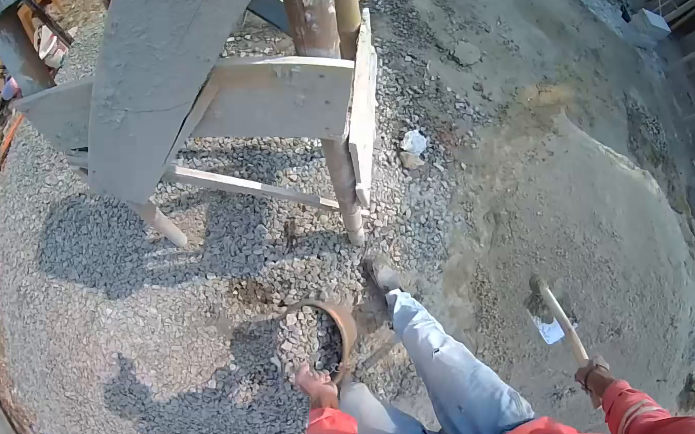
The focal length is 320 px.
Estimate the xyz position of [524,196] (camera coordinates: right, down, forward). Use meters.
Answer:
(0.832, -0.105, 1.327)

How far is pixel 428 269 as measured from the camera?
136.0cm

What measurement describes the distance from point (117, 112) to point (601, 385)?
3.129 ft

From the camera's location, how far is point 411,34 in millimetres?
1660

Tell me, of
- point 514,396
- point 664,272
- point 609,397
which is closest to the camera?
point 609,397

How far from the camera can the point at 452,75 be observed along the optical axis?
1639mm

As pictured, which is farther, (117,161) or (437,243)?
(437,243)

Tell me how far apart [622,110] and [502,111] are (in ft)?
4.967

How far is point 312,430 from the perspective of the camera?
0.461m

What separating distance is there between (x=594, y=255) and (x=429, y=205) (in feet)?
2.713

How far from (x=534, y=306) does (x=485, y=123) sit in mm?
1025

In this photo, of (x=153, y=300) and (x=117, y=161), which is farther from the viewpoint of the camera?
(x=153, y=300)

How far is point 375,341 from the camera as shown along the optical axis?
1278 millimetres

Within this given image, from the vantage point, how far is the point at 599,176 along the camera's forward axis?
3.991 feet

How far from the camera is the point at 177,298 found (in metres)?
1.182

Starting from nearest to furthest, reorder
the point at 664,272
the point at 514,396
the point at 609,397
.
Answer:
the point at 609,397
the point at 514,396
the point at 664,272

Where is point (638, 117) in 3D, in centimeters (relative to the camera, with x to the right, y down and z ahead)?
(246.7, -91.8, 172.9)

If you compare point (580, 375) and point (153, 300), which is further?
point (153, 300)

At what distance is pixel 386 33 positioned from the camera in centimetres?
164.3

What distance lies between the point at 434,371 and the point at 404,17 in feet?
6.304

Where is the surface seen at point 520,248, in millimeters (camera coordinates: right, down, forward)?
(780, 137, 1272)

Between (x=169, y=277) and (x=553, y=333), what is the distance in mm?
1572

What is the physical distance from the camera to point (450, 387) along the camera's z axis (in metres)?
0.578
